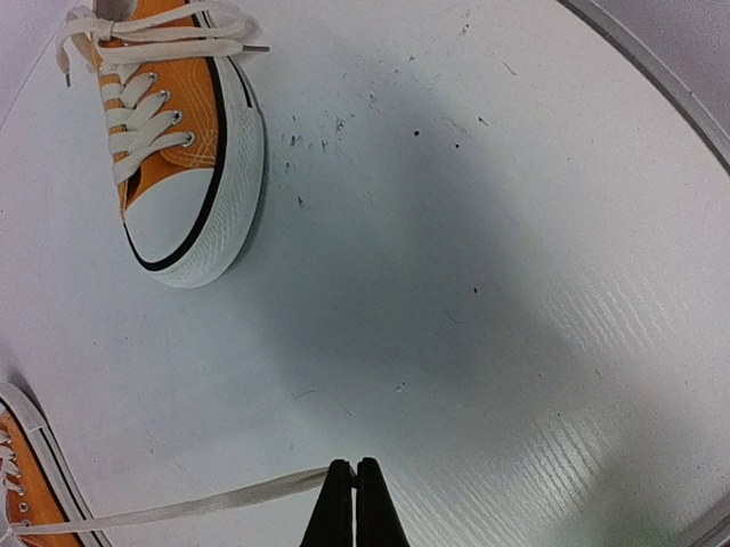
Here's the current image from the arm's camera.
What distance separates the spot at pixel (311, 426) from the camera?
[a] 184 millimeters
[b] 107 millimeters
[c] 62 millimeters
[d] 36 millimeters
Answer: a
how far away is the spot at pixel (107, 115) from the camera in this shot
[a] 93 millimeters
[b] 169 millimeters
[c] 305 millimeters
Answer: b
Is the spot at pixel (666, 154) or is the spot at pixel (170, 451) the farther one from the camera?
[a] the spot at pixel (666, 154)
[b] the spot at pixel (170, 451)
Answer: b
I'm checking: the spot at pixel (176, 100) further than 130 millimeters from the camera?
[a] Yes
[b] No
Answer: a
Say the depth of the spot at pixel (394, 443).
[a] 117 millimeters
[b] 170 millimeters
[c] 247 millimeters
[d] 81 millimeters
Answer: b
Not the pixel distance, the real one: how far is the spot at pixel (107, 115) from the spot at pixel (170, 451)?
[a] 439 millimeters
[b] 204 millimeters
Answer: b
